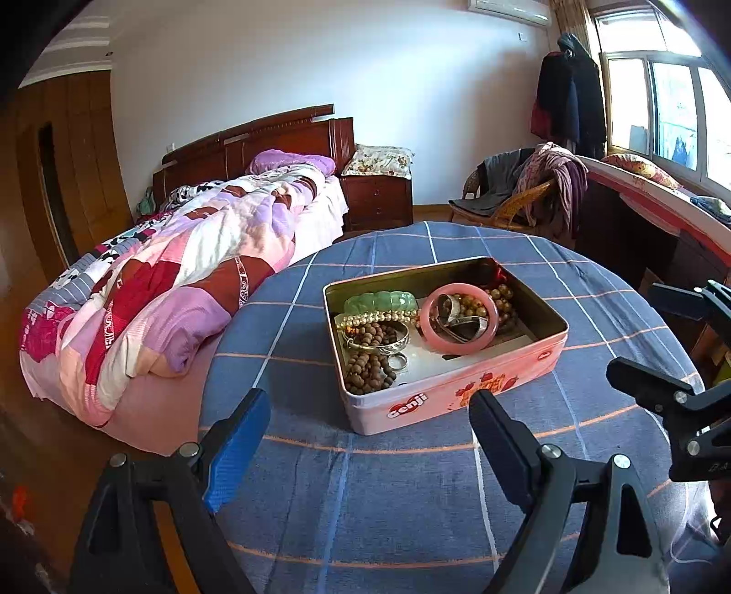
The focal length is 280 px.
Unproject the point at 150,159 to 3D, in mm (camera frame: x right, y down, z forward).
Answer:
(-2323, -1651, 1957)

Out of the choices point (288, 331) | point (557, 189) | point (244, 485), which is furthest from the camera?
point (557, 189)

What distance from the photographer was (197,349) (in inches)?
18.18

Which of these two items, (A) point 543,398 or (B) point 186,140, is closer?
(A) point 543,398

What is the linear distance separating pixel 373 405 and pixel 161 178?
3048 mm

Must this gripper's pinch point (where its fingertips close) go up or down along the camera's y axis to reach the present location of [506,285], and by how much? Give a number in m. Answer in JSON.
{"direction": "up", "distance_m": 0.066}

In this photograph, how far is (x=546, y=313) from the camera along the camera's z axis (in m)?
0.225

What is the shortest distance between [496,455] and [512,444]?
0.40 inches

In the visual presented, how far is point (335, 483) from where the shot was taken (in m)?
0.159

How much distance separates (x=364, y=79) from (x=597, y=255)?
211.6 cm

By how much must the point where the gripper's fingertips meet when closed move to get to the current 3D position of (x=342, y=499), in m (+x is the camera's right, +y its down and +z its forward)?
(-0.016, 0.081, 0.018)

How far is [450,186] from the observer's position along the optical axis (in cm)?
224.2

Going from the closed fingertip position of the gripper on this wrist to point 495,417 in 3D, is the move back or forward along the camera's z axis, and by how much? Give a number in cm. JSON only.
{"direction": "back", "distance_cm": 4.6}

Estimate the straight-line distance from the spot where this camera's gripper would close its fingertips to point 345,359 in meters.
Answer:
0.113

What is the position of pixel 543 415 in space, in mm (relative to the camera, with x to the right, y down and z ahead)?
(141, 81, 184)

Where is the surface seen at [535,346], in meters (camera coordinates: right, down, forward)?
(0.127, 0.024, 0.186)

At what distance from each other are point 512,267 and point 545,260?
0.238 ft

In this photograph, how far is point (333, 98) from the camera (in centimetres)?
179.7

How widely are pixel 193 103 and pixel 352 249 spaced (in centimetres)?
280.6

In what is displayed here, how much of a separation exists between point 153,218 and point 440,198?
2438 mm

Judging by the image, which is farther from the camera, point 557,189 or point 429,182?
point 429,182

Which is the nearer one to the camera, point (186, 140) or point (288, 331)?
point (288, 331)

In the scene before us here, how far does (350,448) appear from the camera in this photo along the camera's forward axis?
7.30 inches

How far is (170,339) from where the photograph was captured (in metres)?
0.420

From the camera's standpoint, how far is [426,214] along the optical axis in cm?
232.0

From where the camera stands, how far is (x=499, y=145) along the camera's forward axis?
1944 millimetres

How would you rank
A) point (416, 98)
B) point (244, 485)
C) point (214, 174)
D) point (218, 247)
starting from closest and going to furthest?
1. point (244, 485)
2. point (218, 247)
3. point (416, 98)
4. point (214, 174)
